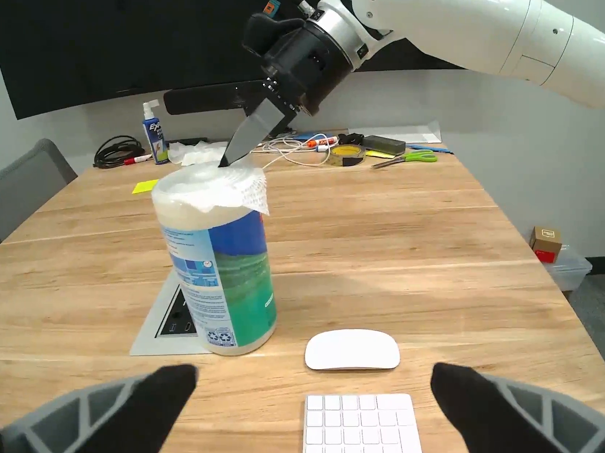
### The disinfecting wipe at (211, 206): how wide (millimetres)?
100 mm

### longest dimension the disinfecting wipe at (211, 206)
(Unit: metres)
0.225 m

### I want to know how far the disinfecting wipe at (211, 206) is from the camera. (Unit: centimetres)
30.7 cm

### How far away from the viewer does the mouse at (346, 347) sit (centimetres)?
42.1 cm

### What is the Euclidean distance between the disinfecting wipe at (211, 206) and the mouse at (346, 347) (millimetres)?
226 mm

